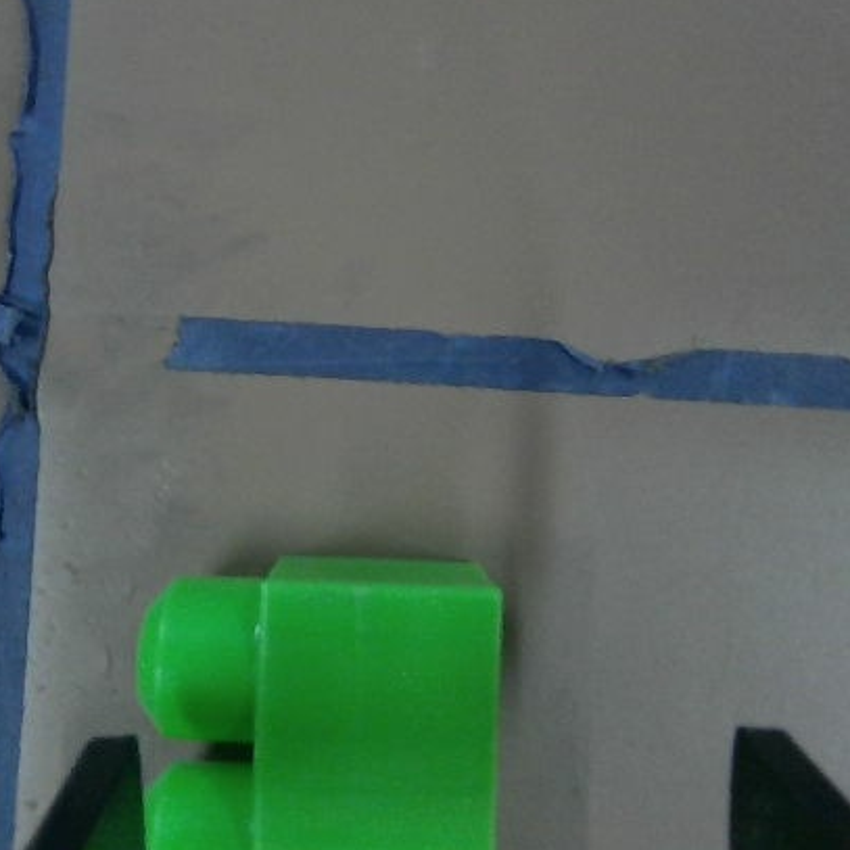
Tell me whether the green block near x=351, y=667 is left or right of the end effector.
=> Left.
